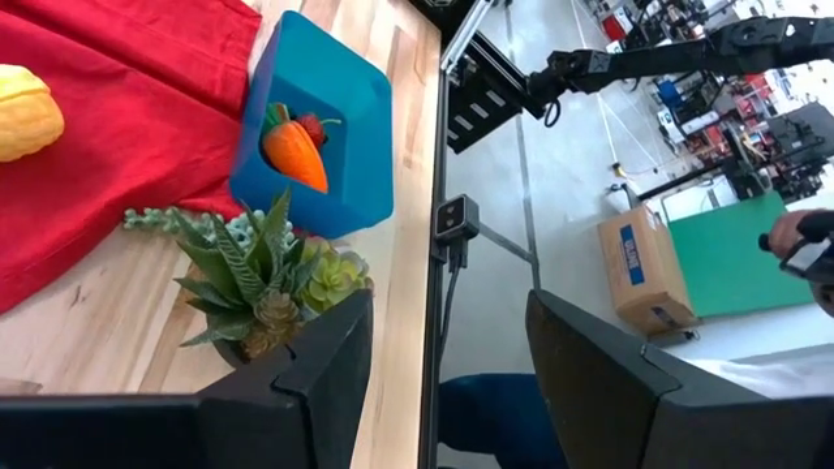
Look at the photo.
**Question:** Would the hand remain short of the red cloth seen at (x=137, y=60) following a 200 millimeters forward move along its axis?
**Answer:** yes

**Question:** In the end effector's frame, what's the up/down move from the current aim to the orange toy fruit seen at (x=291, y=150)?
**Answer:** up: 3 millimeters

**Question:** Compute the x-y correction (gripper frame, no approach) needed to point the gripper at the red cloth seen at (x=137, y=60).
**Answer:** left: 232 millimeters and up: 75 millimeters

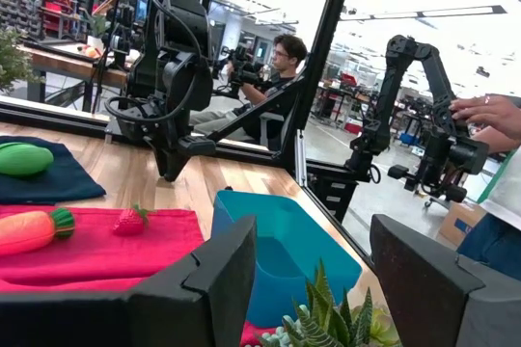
**Question:** Would the hand remain short of the red cloth seen at (x=99, y=260) following a 300 millimeters forward move along its axis?
**Answer:** no

**Question:** In the end effector's frame, what's the up/down move from the current aim to the carrot seen at (x=22, y=231)?
**Answer:** down: 99 millimeters

**Question:** Compute the x-y correction (gripper frame, no approach) needed to point the gripper at the red cloth seen at (x=99, y=260).
**Answer:** left: 213 millimeters and down: 140 millimeters

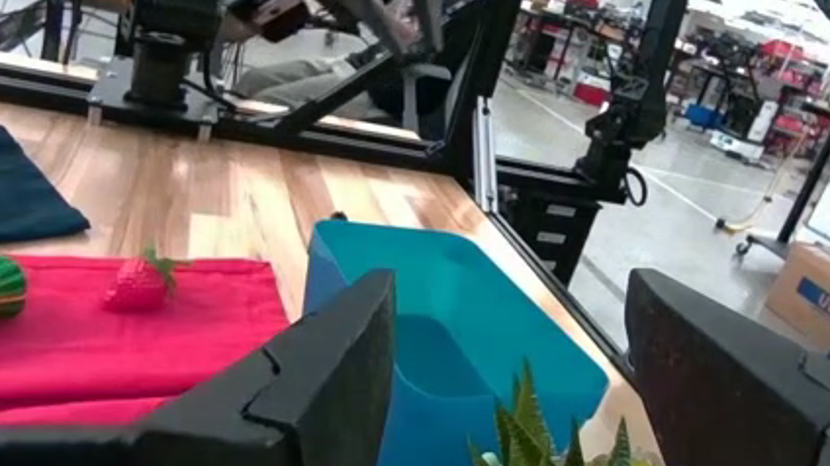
**Question:** Would the hand remain short of the strawberry seen at (x=141, y=290) following a 190 millimeters forward move along its axis?
**Answer:** yes

**Question:** In the end effector's frame, what's the up/down move from the current aim to the red cloth seen at (x=73, y=363)?
**Answer:** down: 140 millimeters

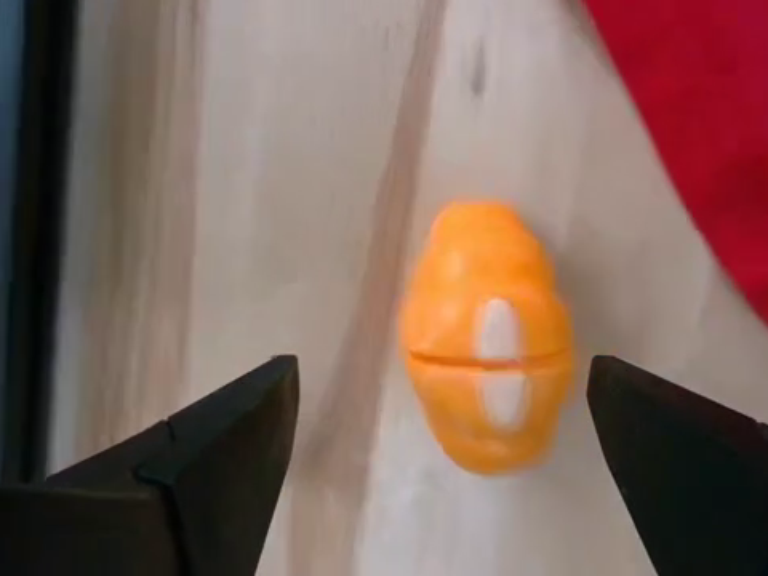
**Question:** Would the hand remain short of the orange toy fruit seen at (x=485, y=327) following a 20 millimeters forward move along its axis?
**Answer:** no

**Question:** In the end effector's frame, what's the up/down move from the current aim to the orange toy fruit seen at (x=485, y=327)?
**Answer:** up: 9 millimeters

